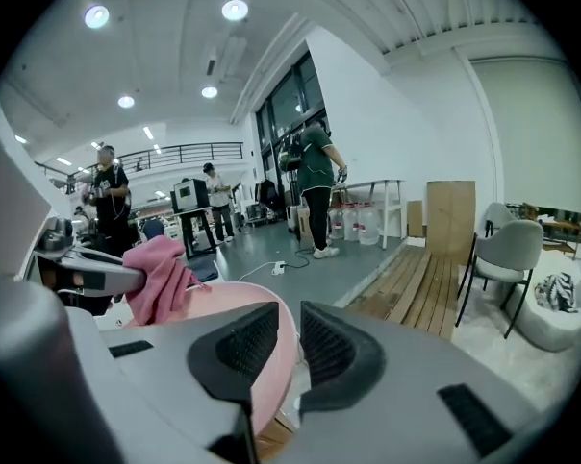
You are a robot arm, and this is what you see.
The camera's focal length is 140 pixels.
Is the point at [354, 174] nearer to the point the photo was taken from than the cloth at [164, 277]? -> no
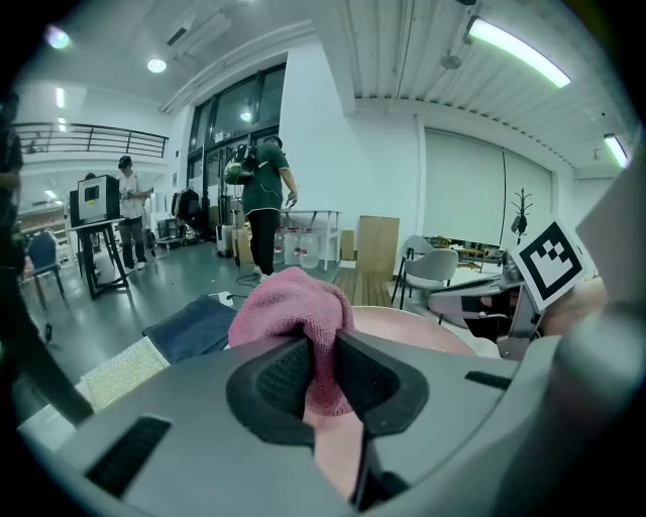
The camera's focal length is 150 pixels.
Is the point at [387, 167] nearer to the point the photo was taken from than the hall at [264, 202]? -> no
